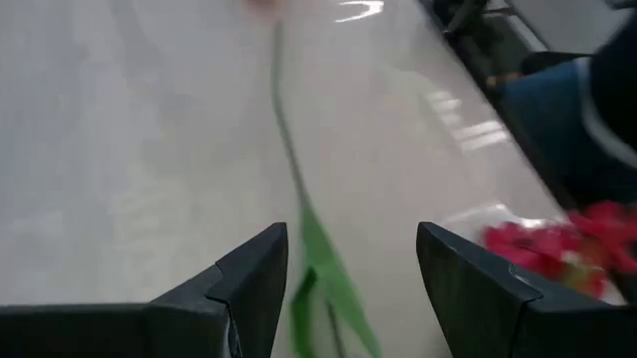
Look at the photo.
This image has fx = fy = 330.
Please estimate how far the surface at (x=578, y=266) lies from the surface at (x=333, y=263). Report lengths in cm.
14.4 cm
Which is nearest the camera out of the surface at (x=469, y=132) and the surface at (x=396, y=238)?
The surface at (x=396, y=238)
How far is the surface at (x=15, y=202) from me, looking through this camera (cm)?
19.9 cm
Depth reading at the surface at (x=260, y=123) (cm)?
25.5 cm
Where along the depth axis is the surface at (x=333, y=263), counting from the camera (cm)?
21.2 cm
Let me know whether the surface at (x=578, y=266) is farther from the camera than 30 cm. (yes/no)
No
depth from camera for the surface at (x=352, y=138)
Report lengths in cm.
26.3 cm
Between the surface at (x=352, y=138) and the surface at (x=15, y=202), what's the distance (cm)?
22.7 cm
